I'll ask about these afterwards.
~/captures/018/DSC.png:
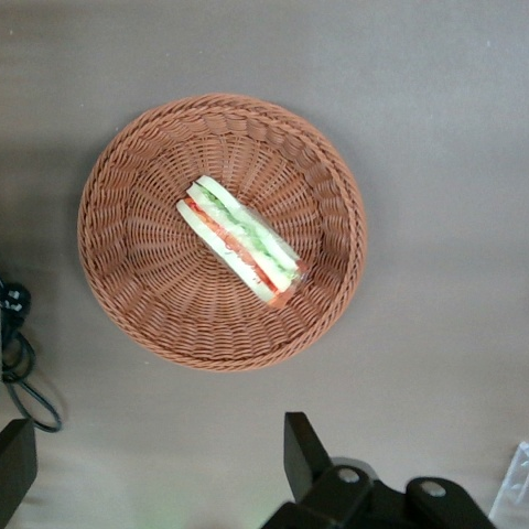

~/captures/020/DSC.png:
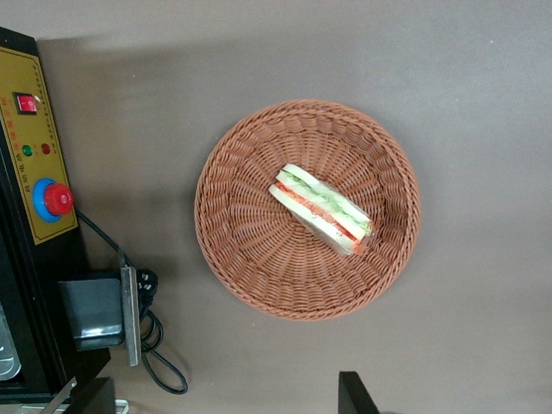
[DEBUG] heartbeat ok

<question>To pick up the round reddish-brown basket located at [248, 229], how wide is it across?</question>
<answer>Probably around 29.0cm.</answer>
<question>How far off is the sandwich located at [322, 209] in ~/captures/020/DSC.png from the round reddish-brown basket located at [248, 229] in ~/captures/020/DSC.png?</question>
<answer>Straight line: 13.7cm.</answer>
